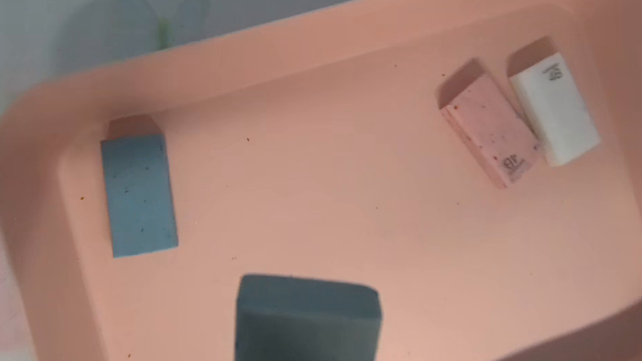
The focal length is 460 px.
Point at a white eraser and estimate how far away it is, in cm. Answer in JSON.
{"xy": [549, 96], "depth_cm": 21.5}
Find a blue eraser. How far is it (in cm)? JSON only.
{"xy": [139, 189], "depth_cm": 18.5}
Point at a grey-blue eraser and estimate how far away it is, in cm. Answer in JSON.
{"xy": [307, 323], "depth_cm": 7.8}
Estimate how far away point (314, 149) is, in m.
0.202
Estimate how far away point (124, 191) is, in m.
0.184
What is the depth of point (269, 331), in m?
0.079
